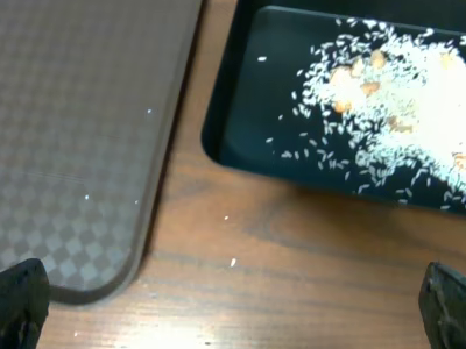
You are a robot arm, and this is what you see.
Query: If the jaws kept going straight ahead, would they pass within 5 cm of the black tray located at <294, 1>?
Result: no
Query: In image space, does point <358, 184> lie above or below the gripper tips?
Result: Point <358, 184> appears above the gripper tips in the photo.
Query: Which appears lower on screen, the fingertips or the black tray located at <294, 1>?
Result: The fingertips are lower in the photo.
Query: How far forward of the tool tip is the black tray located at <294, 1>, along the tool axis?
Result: 30.6 cm along the approach axis.
